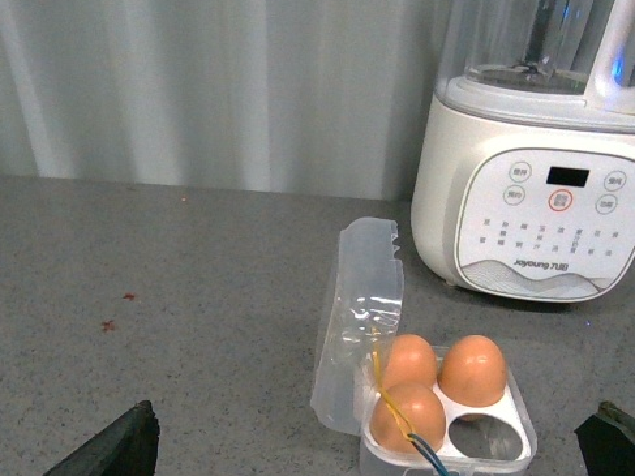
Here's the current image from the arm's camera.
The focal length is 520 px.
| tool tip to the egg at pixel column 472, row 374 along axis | 0.18m |
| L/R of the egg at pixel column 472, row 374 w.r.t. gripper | right |
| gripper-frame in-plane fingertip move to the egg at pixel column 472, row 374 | right by 0.08m / down by 0.12m |
